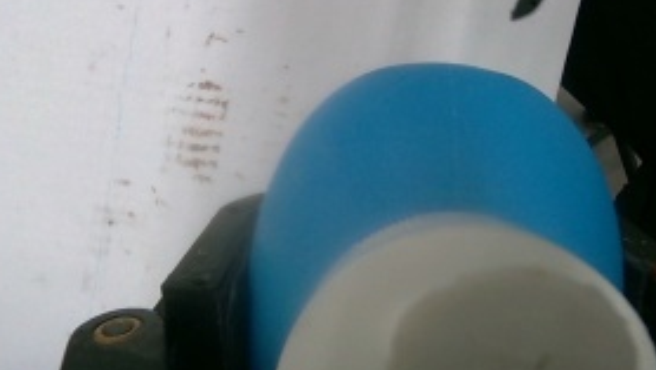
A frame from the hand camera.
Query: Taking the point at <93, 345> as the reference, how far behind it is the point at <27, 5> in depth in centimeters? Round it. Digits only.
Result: 32
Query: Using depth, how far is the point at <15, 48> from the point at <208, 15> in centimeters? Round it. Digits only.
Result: 15
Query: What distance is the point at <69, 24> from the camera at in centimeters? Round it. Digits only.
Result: 38
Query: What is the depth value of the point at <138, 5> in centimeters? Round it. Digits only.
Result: 38
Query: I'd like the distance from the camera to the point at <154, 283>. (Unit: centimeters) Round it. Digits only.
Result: 39
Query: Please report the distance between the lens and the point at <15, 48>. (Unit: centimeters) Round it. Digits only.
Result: 39
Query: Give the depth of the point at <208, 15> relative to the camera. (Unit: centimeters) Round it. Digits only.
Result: 37
